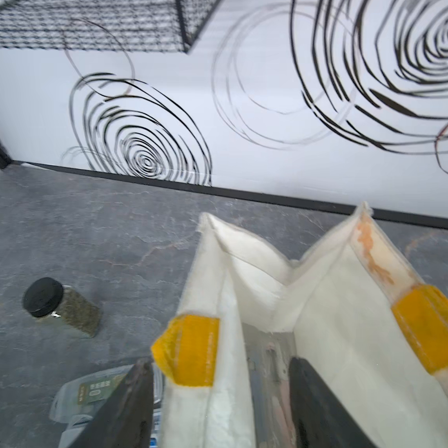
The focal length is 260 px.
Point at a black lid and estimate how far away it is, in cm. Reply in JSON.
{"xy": [42, 297], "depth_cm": 30.9}
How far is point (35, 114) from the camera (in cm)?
57.0
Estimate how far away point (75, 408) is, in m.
0.322
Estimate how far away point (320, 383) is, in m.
0.078
